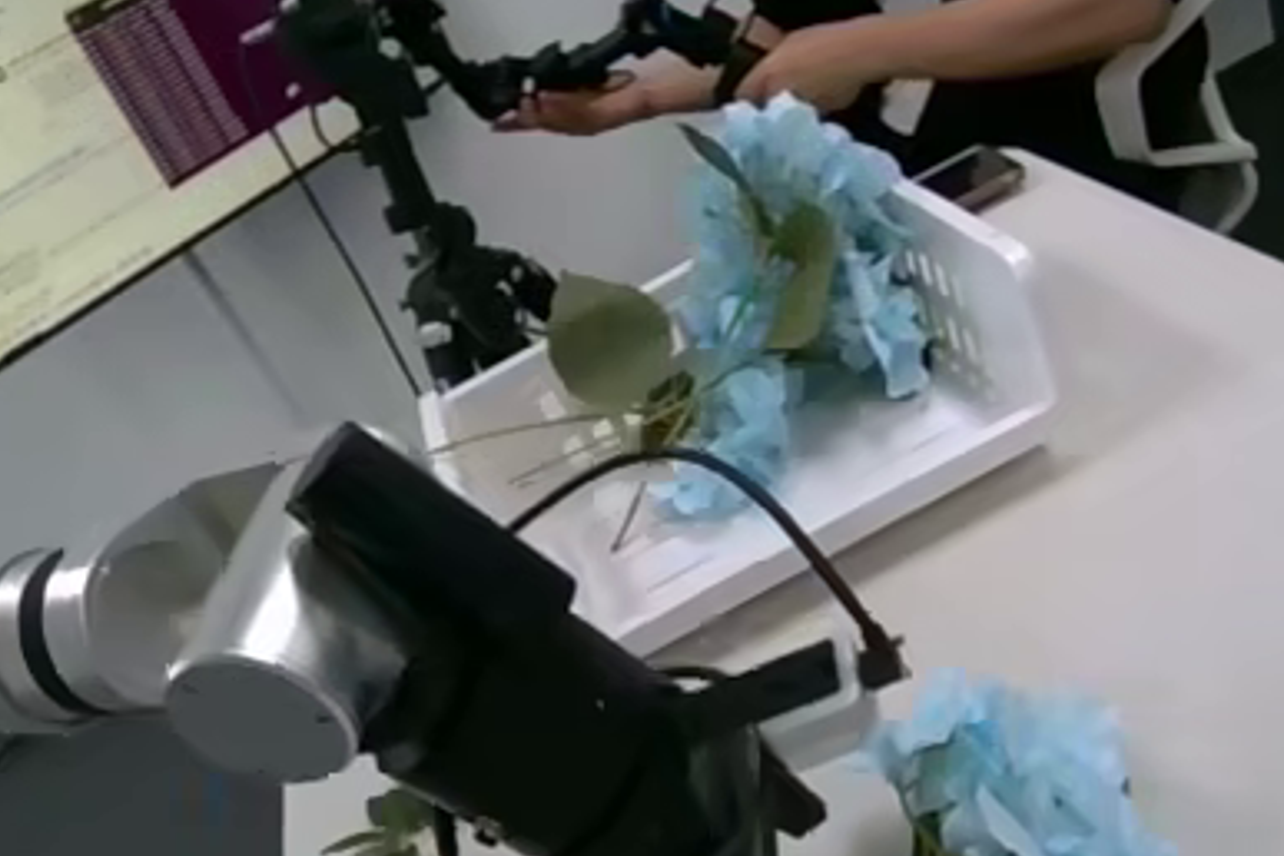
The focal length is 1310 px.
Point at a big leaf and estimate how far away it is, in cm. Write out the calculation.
Position in the image: (598, 343)
Edge pixels: (612, 283), (612, 413)
Size in pixels = 413 - 283 = 130 px
True size ~ 9.1 cm
Depth = focal length * true size / size in pixels = 1310 * 9.1 / 130 = 91.7 cm
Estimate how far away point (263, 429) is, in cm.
253.3
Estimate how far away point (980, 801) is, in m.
0.507
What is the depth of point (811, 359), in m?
0.912
